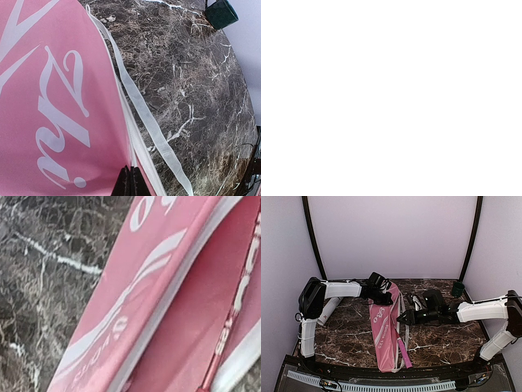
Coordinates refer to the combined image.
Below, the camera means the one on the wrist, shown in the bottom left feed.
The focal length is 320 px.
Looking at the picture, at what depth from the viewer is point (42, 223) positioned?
1.195ft

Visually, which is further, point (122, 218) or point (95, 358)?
point (122, 218)

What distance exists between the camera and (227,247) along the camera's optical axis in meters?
0.221

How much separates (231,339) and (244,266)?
0.050 m

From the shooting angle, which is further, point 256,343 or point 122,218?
point 122,218

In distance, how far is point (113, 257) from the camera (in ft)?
0.882

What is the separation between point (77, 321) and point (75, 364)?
0.218 feet

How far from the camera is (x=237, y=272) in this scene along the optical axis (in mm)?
216

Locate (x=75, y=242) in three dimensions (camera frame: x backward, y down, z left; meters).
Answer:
(-0.323, -0.053, 0.057)

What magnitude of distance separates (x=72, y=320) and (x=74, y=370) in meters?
0.078

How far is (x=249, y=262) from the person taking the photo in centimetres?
20.3

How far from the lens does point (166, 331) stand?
0.782 ft

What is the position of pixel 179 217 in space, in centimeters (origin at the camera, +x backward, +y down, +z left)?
(-19.0, -4.6, -3.1)

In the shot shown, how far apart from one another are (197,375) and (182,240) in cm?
10.0

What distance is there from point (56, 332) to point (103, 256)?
0.089 metres

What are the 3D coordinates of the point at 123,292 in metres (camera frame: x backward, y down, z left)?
(-0.232, -0.001, 0.005)

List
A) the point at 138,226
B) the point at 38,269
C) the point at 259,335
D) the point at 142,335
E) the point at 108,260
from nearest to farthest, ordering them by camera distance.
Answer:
1. the point at 142,335
2. the point at 259,335
3. the point at 138,226
4. the point at 108,260
5. the point at 38,269

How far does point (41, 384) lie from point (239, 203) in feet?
0.807

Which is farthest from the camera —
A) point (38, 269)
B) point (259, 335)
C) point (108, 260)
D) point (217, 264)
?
point (38, 269)

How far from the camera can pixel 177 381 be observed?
0.227 meters

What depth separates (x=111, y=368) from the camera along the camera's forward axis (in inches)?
7.23

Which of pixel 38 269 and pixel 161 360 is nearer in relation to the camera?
pixel 161 360

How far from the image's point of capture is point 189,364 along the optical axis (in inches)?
8.86
